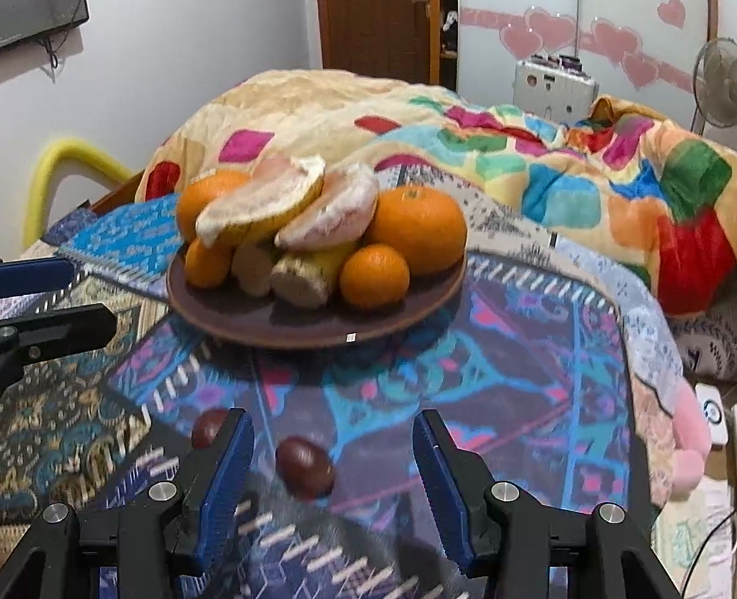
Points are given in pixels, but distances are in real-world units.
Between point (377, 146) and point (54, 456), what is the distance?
0.48 m

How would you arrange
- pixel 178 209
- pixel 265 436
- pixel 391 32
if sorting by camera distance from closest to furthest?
1. pixel 265 436
2. pixel 178 209
3. pixel 391 32

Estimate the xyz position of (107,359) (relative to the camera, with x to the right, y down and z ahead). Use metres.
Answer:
(-0.157, 0.034, 0.187)

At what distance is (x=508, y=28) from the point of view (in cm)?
144.0

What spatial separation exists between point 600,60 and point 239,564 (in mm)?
2164

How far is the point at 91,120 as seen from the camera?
3.257 ft

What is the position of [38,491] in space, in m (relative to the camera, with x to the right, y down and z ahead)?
(-0.158, 0.090, 0.111)

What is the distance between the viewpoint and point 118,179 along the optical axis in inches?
46.41

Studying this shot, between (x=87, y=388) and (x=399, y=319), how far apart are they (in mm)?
181

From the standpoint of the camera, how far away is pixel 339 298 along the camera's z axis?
0.713ft

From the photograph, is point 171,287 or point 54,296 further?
point 54,296

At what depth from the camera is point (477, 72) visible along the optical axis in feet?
5.40

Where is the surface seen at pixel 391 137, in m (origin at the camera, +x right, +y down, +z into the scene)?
(0.036, -0.230, 0.500)

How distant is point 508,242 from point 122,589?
0.28 meters

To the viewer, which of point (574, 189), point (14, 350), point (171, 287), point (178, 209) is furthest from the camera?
point (574, 189)

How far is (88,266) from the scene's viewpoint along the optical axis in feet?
0.90

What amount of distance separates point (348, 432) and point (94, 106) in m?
1.50

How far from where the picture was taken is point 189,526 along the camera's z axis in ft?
0.20

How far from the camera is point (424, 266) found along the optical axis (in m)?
0.21

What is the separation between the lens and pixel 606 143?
74.6 centimetres

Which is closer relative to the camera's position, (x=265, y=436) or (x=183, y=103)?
(x=265, y=436)

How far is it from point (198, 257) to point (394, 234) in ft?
0.37

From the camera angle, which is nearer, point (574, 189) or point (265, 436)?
point (265, 436)
